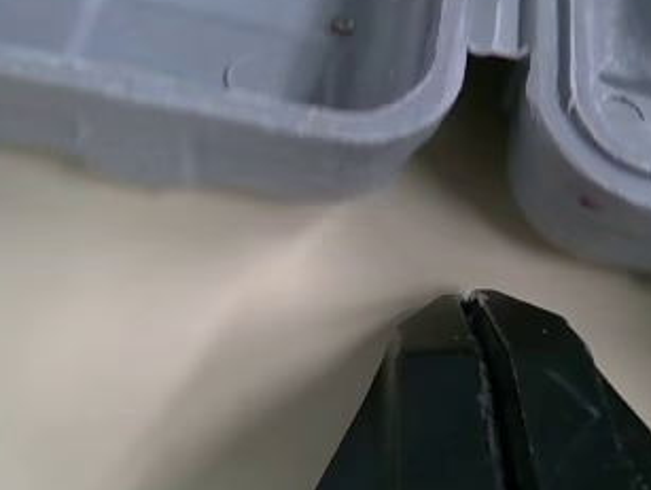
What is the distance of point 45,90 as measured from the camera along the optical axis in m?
0.078

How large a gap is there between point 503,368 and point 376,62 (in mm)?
41

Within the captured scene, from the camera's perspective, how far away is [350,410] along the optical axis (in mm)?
92

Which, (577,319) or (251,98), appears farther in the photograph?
(577,319)

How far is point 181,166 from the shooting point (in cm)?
8.8

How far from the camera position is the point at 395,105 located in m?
0.081

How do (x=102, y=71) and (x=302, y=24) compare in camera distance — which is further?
(x=302, y=24)

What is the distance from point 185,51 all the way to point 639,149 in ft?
0.173

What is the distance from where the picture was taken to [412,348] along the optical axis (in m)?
0.077

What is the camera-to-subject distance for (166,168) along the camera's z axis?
8.9 cm

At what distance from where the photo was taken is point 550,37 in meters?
0.087

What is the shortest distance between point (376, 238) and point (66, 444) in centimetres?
4.1

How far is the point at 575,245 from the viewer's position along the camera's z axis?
91 mm

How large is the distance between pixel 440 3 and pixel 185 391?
0.049 metres

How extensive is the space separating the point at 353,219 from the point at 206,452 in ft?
0.105

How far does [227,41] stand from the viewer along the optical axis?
0.101 metres

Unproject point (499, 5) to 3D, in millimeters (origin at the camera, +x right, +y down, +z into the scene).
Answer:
(19, -26, 90)

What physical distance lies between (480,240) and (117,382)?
4.5 cm

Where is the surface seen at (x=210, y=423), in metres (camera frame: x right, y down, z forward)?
(-0.012, 0.019, 0.089)

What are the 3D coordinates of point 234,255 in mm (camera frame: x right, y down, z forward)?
(-10, 1, 98)
